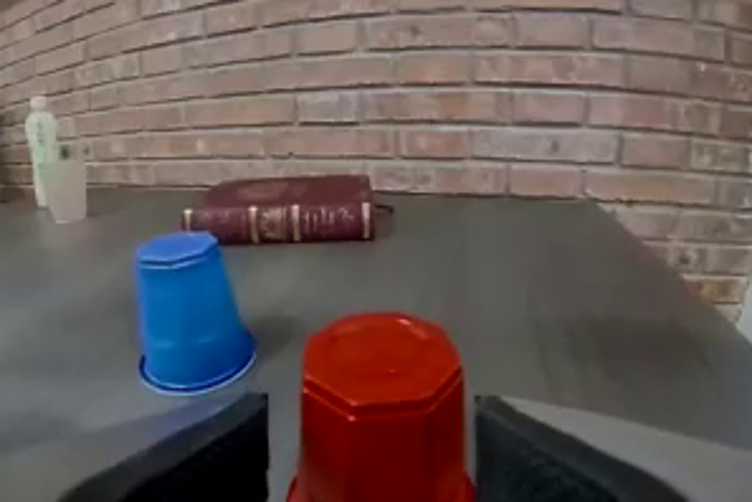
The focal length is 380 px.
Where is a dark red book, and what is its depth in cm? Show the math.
Position in the image: (249, 211)
Edge pixels: (183, 213), (372, 206)
Apparent span = √((372 − 183)² + (213 − 206)²) = 189 px
Real span ≈ 21.9 cm
Depth = focal length × real span ÷ apparent span = 380 × 21.9 ÷ 189 = 44.0 cm
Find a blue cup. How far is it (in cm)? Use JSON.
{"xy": [193, 338], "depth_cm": 19.5}
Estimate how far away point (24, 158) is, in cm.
91.5
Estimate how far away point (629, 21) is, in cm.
48.1
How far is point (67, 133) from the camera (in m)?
0.837
